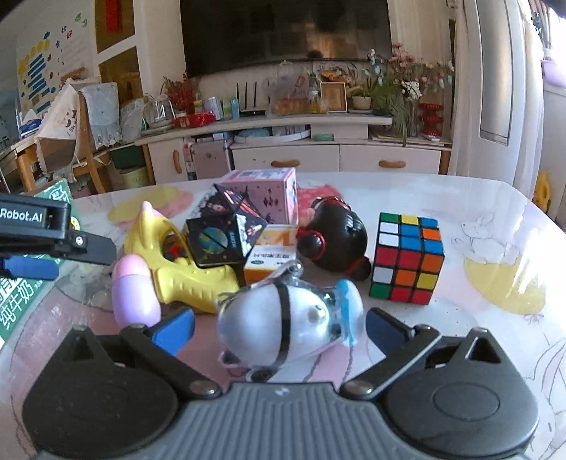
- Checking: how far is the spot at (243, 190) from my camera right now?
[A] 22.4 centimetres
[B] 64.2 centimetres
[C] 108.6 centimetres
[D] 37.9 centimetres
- [A]
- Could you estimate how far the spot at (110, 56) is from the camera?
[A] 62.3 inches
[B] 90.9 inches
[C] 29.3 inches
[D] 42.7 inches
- [D]
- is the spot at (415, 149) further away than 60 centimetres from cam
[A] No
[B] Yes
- [B]
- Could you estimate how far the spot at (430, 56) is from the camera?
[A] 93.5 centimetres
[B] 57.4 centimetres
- [A]
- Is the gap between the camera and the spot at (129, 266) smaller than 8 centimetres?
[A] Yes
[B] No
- [B]
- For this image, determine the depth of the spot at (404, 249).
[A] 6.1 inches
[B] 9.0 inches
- [A]
